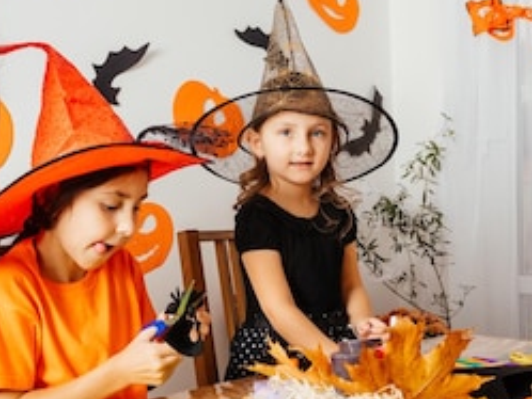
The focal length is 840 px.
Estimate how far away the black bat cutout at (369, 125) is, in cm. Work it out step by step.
Endpoints: (380, 90), (351, 155)
Real size ≈ 20.6 cm
Apparent size = √((380 - 351)² + (155 - 90)²) = 71 px
Distance from the camera = focal length · real size / apparent size = 840 · 20.6 / 71 = 243.7 cm
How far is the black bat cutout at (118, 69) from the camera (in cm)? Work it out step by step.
Endpoints: (148, 42), (113, 105)
Real size ≈ 23.3 cm
Apparent size = √((148 - 113)² + (105 - 42)²) = 72 px
Distance from the camera = focal length · real size / apparent size = 840 · 23.3 / 72 = 271.8 cm
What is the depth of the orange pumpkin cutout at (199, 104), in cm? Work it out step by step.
Endpoints: (180, 84), (233, 151)
Real size ≈ 28.4 cm
Apparent size = √((233 - 180)² + (151 - 84)²) = 85 px
Distance from the camera = focal length · real size / apparent size = 840 · 28.4 / 85 = 280.7 cm
